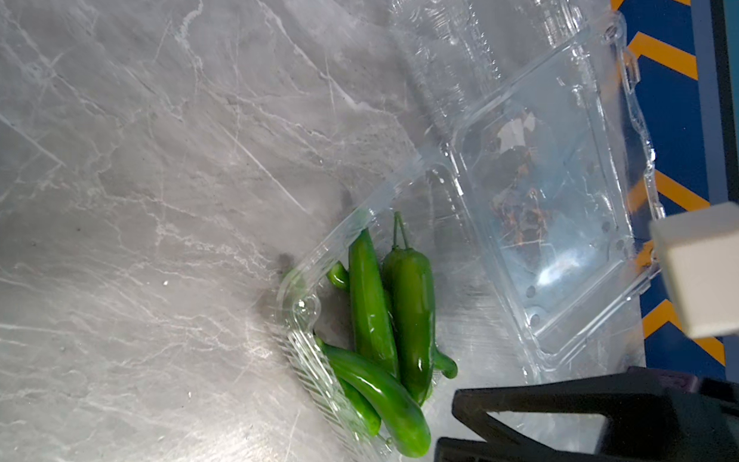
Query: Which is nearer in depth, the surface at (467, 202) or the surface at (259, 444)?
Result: surface at (259, 444)
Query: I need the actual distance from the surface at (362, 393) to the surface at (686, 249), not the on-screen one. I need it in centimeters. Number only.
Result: 14.1
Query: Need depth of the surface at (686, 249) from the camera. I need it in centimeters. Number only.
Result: 14.2
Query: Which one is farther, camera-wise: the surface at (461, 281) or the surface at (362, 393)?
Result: surface at (461, 281)
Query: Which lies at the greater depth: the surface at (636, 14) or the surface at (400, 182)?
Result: surface at (636, 14)
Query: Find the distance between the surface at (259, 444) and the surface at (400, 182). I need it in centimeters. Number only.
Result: 18.1
